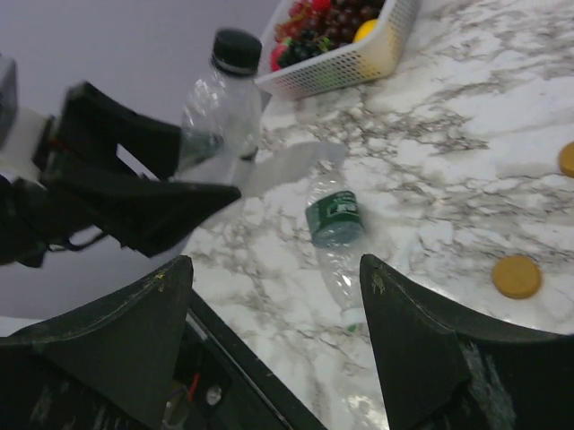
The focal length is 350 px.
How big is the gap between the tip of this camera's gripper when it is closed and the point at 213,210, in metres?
0.135

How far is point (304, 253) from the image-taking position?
540 millimetres

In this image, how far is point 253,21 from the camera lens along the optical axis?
0.817 m

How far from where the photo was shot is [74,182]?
20.5 centimetres

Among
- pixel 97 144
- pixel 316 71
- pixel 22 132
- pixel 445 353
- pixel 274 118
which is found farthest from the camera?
pixel 274 118

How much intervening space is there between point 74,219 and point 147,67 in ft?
1.827

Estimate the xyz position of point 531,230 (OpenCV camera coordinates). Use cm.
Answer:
(23.9, 1.4, 34.4)

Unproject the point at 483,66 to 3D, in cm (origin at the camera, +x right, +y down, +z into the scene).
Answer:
(26.3, -20.3, 47.0)

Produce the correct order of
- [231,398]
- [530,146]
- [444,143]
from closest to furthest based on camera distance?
[530,146] → [444,143] → [231,398]

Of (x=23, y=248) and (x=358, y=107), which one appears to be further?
(x=358, y=107)

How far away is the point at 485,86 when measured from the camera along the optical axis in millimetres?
455

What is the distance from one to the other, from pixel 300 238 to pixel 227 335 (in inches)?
7.87

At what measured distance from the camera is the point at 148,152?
0.293m

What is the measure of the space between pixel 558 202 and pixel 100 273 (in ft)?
2.593

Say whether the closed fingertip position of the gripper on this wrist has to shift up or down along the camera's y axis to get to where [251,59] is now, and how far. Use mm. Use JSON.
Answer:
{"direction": "up", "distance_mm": 116}

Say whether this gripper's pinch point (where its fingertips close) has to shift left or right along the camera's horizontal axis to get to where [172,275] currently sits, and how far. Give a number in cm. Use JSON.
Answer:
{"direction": "left", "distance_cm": 3.5}

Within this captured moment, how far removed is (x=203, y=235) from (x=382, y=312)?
0.697 meters

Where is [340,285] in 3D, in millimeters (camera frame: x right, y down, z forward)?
(68, 91, 469)

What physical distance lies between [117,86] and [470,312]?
2.489ft

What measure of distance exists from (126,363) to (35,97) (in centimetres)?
70.4

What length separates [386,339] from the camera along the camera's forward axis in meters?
0.111

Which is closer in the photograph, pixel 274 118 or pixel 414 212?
pixel 414 212

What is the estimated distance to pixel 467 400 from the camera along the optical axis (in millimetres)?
63

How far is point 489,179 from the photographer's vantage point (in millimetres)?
396

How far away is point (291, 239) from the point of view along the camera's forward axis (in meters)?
0.575

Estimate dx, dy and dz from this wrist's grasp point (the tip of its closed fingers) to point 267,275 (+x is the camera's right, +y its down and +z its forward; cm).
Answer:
(-2.9, 7.6, 42.5)

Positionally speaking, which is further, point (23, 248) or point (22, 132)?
point (23, 248)
